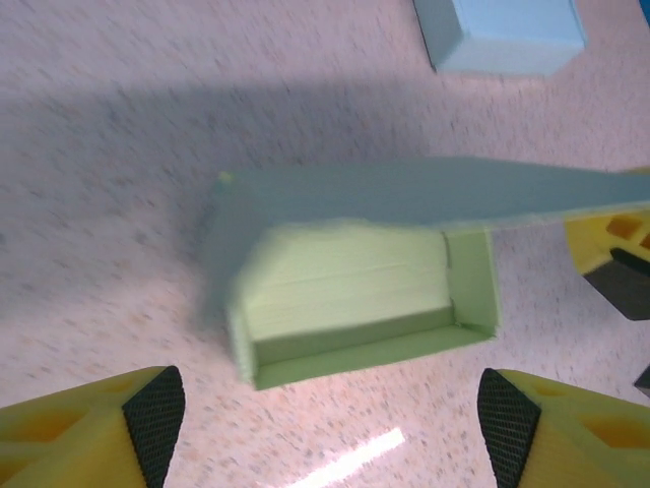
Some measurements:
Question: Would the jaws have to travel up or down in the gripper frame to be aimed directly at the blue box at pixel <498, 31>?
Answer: For pointing at the blue box at pixel <498, 31>, the required vertical shift in the gripper's frame is up.

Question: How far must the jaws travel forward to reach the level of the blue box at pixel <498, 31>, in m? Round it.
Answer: The gripper's remaining advance to be level with the blue box at pixel <498, 31> is 0.29 meters.

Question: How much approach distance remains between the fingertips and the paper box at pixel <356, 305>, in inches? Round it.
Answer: Counting only the direction the gripper points, the paper box at pixel <356, 305> is ahead of the jaw tips by 6 inches.

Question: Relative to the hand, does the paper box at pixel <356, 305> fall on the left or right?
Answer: In this image, the paper box at pixel <356, 305> sits on the gripper's right.

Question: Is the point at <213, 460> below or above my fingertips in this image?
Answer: In the image, the point at <213, 460> is below the fingertips.

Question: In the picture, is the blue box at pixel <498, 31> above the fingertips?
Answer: Yes.

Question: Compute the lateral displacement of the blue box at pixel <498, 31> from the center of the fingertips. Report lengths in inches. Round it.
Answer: The off-center distance of the blue box at pixel <498, 31> from the gripper centerline is 5 inches right.

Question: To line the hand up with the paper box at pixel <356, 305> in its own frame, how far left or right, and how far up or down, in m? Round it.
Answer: Aligning the claw with the paper box at pixel <356, 305> in the gripper frame takes 0.02 meters right and 0.08 meters down.

